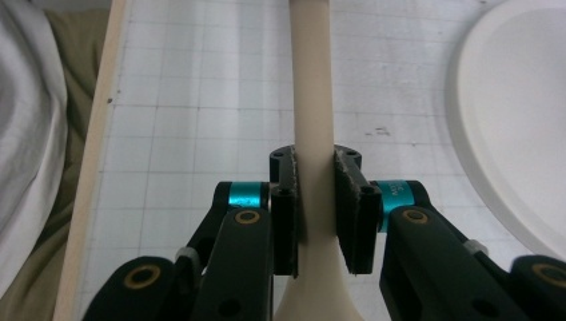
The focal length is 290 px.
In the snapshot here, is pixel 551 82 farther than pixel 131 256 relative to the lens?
Yes

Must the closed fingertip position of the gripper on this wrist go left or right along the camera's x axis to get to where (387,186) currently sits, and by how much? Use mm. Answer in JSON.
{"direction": "right", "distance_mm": 19}

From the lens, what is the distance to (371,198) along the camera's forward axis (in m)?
0.070

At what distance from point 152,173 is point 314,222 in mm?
102

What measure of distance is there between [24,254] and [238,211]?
0.785ft

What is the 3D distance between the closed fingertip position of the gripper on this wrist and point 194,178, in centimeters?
7.2

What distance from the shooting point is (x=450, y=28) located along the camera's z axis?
0.694ft

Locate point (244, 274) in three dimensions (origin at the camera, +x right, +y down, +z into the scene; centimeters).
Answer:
(-0.7, 2.0, 5.0)

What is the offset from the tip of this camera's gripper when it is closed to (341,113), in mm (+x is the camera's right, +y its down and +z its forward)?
(27, -36, 67)

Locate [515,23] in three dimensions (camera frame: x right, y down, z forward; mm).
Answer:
(166, -97, 206)

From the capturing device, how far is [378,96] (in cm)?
18.6

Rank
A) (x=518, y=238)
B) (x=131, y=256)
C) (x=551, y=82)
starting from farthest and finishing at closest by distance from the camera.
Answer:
(x=551, y=82)
(x=518, y=238)
(x=131, y=256)

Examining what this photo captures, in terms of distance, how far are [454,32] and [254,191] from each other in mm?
213

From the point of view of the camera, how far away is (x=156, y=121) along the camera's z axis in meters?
0.164

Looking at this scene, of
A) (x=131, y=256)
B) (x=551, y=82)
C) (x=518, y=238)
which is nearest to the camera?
(x=131, y=256)

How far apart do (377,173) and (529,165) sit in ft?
0.304

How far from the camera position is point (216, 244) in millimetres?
58

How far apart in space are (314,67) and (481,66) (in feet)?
0.530

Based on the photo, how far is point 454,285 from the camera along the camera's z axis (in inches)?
1.85

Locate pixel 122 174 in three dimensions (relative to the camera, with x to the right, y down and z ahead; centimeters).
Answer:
(-8.5, 0.8, 15.3)

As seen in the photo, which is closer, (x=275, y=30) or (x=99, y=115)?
(x=99, y=115)

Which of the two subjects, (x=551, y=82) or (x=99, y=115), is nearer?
(x=99, y=115)

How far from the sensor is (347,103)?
0.182 m

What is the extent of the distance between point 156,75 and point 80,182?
0.073 metres

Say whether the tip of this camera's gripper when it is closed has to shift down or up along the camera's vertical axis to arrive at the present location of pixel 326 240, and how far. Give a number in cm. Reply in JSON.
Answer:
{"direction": "down", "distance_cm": 1.9}

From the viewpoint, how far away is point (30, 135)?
8.87 inches

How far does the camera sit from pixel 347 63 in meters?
0.191
